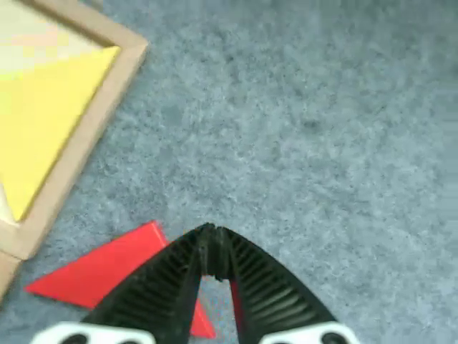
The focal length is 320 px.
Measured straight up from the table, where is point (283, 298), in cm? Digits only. 8.4
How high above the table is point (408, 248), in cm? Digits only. 0.0
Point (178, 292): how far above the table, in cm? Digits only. 8.1
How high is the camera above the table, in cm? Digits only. 17.2
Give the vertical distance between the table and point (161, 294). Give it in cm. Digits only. 8.2
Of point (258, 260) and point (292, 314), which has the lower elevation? point (258, 260)
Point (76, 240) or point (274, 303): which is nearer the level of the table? point (76, 240)
